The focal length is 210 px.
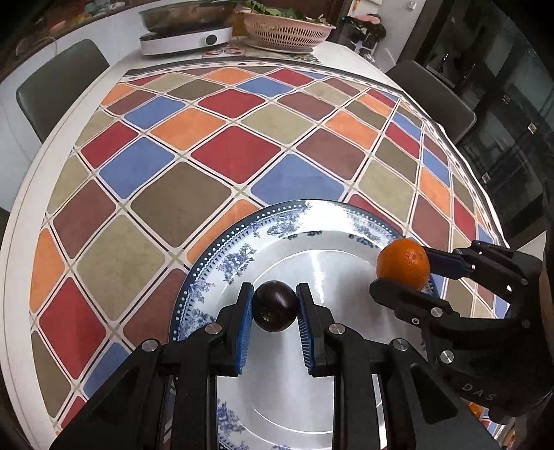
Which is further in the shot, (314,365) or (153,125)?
(153,125)

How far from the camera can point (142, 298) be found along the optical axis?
12.5cm

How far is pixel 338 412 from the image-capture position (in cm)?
4.3

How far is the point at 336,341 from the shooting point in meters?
0.071

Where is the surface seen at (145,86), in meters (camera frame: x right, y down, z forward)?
(-0.221, -0.254, 0.245)

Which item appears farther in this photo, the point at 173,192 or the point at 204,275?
the point at 173,192

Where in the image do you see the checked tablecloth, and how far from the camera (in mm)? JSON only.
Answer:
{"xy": [239, 152], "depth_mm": 196}

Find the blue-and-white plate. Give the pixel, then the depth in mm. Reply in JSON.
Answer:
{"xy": [222, 253], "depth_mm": 137}

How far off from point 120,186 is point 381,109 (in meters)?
0.431

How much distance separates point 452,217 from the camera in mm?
222

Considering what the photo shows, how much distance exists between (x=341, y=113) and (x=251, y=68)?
195mm

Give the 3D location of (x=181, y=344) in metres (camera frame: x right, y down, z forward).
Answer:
(-0.038, 0.045, 0.073)

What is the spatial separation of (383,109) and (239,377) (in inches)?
17.77

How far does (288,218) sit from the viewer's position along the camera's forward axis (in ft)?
0.517

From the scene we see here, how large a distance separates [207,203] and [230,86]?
8.64 inches

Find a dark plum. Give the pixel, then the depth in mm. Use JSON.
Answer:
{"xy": [276, 306], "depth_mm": 106}

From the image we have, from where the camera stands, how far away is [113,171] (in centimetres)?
16.4

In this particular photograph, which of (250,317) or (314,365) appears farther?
(250,317)

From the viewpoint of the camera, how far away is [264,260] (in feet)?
0.477

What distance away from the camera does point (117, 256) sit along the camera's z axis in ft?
0.436
